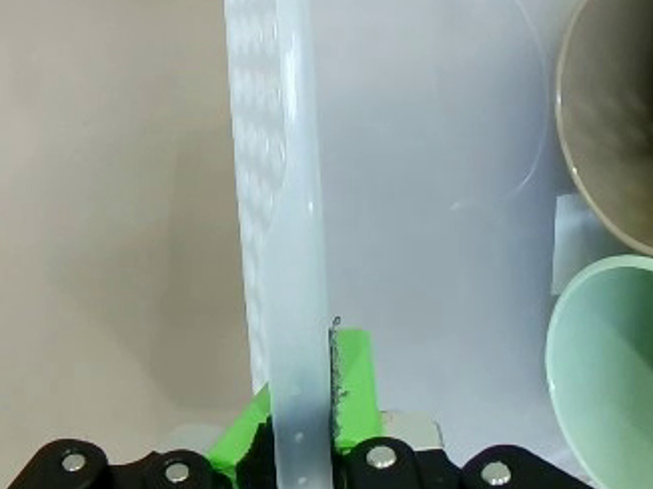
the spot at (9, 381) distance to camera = 23.8 cm.
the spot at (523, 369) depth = 27.7 cm.
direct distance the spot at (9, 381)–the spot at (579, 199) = 21.8 cm.
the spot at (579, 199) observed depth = 26.0 cm.
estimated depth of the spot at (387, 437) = 11.5 cm.
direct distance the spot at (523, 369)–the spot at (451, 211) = 7.5 cm.
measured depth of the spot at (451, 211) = 25.1 cm.
